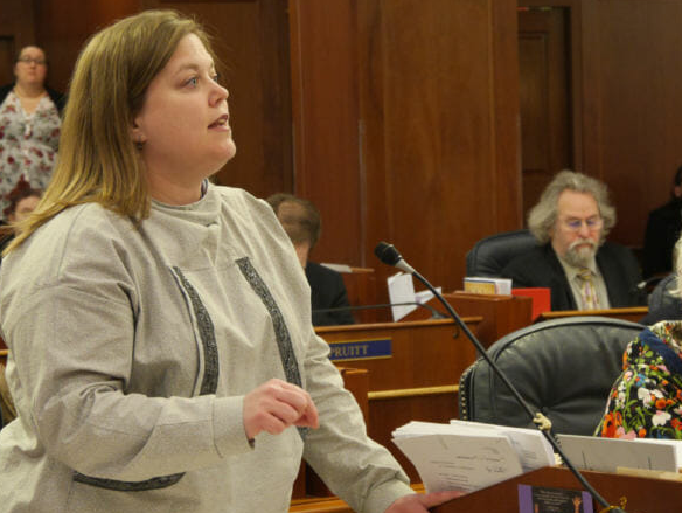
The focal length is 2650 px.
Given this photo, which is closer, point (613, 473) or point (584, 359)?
point (613, 473)

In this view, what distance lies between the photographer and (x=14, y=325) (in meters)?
3.27

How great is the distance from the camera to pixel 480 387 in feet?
18.8

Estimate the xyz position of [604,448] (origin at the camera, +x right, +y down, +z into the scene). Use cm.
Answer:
(35, 26, 356)

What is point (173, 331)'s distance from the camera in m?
3.32

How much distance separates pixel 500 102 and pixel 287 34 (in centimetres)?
413

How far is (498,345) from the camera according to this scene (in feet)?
19.6

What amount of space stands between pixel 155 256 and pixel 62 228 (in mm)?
150

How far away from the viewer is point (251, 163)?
18.1 m

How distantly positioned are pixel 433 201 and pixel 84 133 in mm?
10329

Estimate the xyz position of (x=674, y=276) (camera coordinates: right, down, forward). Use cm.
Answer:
(96, 6, 762)

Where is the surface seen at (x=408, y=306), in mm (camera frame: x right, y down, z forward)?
(255, 191, 10058)

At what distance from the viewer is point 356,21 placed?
13605mm

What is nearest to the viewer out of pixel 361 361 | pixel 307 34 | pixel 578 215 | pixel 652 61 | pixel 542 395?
pixel 542 395

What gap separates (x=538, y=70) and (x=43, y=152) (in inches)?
162

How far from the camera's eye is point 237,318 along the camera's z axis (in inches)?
138

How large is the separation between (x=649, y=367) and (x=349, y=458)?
1300 millimetres

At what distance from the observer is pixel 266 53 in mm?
18001

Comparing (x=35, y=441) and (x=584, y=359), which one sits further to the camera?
(x=584, y=359)

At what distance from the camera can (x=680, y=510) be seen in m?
3.42

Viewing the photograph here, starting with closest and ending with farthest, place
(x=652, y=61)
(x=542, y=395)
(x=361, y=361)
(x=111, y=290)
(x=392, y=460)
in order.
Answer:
1. (x=111, y=290)
2. (x=392, y=460)
3. (x=542, y=395)
4. (x=361, y=361)
5. (x=652, y=61)

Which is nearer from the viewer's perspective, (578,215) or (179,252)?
(179,252)

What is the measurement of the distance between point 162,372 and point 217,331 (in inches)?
3.9
